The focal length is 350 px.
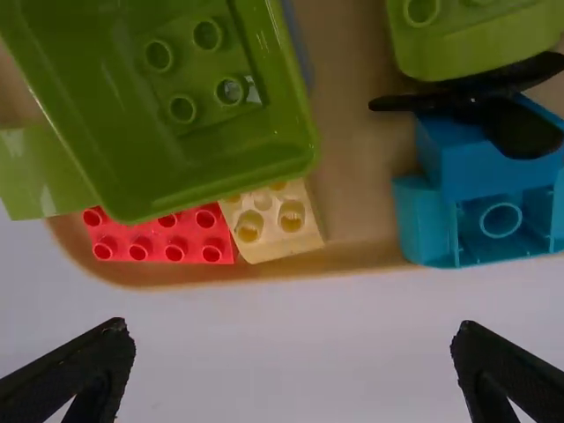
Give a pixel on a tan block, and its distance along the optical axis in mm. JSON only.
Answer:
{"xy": [274, 220], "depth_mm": 128}

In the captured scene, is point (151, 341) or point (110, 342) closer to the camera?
point (110, 342)

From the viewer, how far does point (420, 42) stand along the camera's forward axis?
0.309 ft

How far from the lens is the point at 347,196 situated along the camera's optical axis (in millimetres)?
138

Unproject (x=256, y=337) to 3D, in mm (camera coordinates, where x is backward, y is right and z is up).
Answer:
(-181, -17, -64)

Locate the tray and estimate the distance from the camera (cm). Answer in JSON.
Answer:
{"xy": [352, 257], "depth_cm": 14.8}

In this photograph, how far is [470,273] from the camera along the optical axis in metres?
0.15

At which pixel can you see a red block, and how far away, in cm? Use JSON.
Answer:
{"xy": [159, 241], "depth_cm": 14.6}

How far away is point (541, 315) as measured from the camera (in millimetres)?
158

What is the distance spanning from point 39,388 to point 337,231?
0.360ft

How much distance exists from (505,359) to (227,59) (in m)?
0.11

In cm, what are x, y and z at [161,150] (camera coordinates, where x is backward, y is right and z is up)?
(-11.9, -4.4, 2.2)

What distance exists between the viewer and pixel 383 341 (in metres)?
0.17

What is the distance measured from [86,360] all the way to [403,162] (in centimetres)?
11.6

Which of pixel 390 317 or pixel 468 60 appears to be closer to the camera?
pixel 468 60

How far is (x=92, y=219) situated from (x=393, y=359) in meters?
0.16

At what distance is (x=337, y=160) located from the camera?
13.2 centimetres

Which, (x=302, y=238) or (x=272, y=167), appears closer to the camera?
(x=272, y=167)

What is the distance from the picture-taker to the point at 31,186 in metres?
0.12

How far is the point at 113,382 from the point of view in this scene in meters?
0.09
